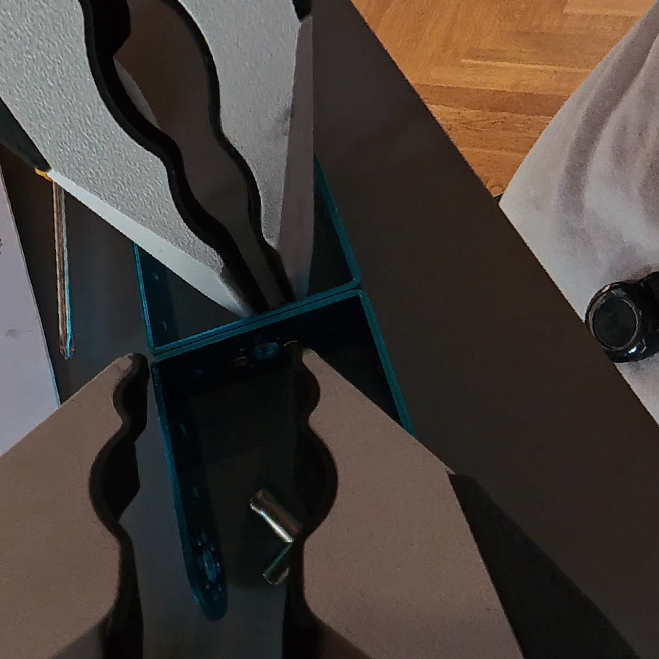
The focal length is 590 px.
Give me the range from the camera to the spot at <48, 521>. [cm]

That's 7.6 cm.

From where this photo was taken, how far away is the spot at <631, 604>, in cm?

The depth is 12.9 cm.

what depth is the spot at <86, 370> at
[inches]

6.8 in, roughly.

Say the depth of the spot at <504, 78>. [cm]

169.9 cm, roughly.

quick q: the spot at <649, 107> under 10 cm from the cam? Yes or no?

no

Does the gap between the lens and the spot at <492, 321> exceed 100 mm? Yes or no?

yes

